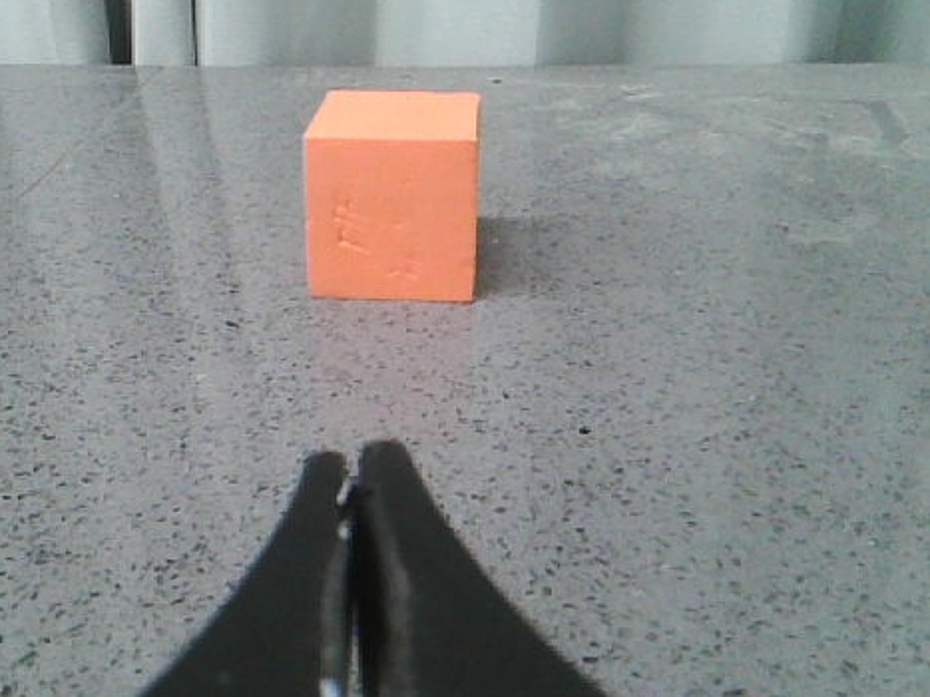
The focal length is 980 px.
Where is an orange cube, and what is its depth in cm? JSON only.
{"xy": [391, 156], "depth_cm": 33.1}
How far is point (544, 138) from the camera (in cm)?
51.6
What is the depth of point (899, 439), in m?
0.272
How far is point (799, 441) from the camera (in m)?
0.272
